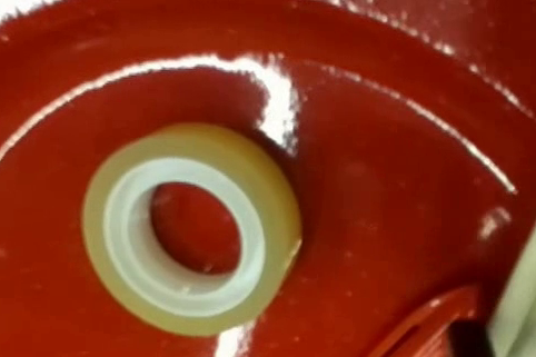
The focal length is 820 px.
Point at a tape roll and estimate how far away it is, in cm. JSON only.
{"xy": [188, 301], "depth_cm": 18.1}
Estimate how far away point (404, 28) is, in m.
0.154
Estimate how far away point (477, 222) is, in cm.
17.2
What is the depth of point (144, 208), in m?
0.178
